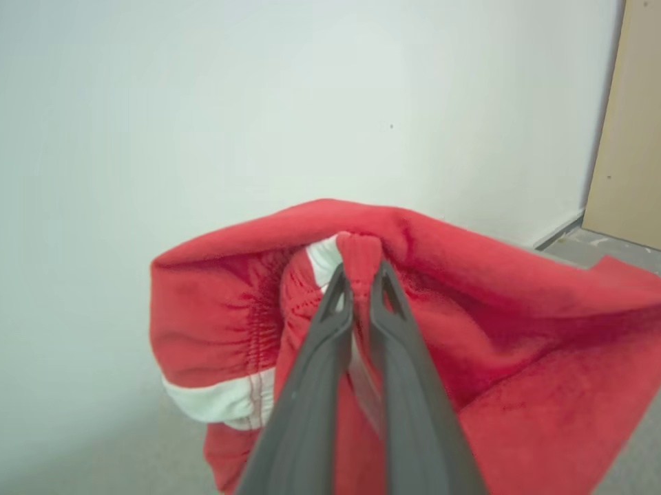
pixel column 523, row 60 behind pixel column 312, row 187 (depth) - 18.2 cm
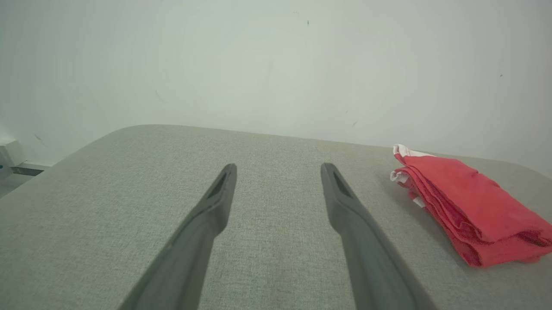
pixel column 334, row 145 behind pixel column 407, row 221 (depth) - 19.2 cm
